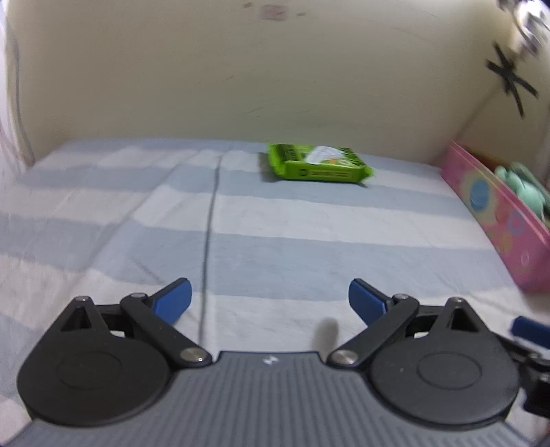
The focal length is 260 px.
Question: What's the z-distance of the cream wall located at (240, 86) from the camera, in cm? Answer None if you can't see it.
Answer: Depth: 34.6 centimetres.

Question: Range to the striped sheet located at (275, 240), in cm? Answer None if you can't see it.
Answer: It's about 21.1 centimetres away.

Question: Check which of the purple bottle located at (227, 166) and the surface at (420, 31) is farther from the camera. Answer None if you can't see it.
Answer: None

